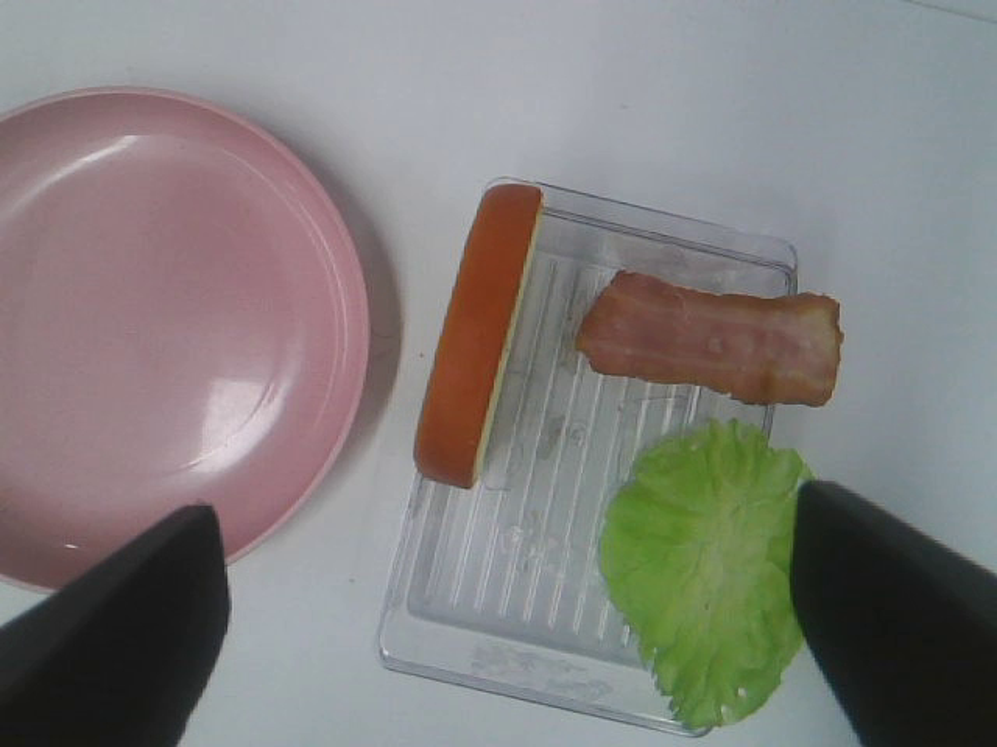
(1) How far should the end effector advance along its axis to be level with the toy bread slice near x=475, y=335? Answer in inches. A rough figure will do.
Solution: 4in
